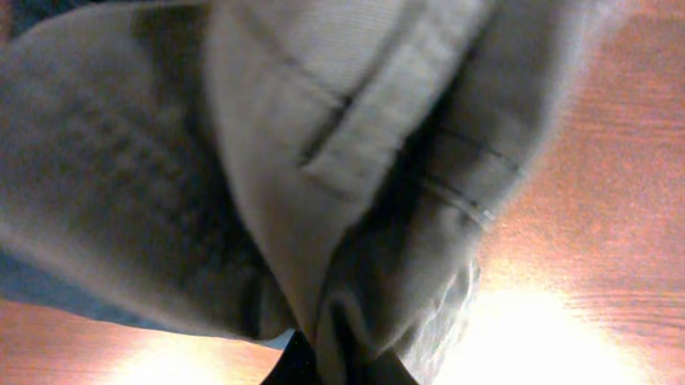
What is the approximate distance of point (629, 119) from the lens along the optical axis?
11.69 inches

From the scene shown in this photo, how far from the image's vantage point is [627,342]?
0.31 metres

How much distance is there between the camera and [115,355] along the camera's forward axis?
294 millimetres

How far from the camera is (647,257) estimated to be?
305mm

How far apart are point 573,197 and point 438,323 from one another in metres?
0.16

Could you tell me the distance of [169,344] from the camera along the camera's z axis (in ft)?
0.97

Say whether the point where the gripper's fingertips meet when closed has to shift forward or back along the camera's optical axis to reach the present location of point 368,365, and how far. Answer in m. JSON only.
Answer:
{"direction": "back", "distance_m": 0.035}

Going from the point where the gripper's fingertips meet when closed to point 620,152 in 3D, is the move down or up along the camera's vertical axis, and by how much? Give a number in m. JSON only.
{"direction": "up", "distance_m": 0.069}

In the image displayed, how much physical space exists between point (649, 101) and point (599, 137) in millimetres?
53

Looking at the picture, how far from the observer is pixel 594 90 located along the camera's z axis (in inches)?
11.58

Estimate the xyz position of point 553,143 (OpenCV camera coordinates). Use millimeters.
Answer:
(180, -42, 296)

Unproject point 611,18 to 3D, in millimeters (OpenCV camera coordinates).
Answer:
(226, -148, 291)

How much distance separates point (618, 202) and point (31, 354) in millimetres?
520

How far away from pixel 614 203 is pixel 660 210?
43mm

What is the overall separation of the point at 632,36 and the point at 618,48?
1.5cm

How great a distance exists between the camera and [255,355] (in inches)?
11.71

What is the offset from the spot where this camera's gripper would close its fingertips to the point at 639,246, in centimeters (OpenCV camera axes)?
(26.3, 1.4, 20.9)

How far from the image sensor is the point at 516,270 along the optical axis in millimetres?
302

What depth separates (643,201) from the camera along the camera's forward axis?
0.30 metres

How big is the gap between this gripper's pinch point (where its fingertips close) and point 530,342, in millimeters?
287

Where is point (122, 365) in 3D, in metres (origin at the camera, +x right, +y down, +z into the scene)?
(-0.190, 0.147, 0.294)
